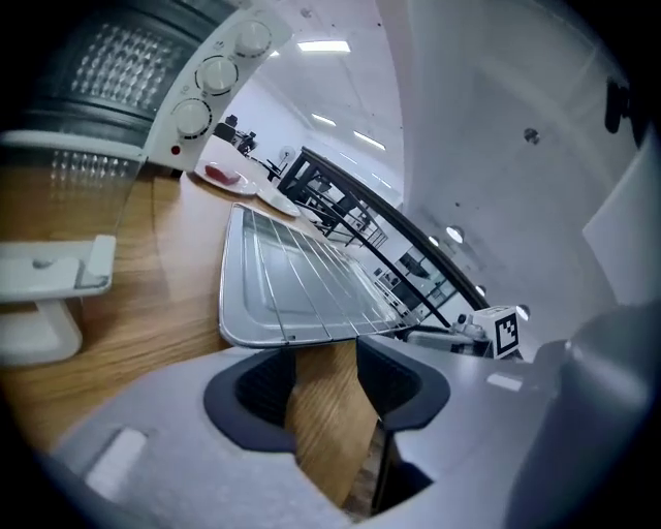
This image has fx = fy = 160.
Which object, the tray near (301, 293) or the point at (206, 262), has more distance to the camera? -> The tray near (301, 293)
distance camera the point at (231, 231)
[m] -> ~0.154 m
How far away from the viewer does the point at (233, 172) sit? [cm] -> ~28.8 cm
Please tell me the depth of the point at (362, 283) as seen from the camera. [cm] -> ~36.2 cm
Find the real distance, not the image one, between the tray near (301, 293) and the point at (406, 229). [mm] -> ~750 mm
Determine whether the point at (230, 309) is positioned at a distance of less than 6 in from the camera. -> Yes
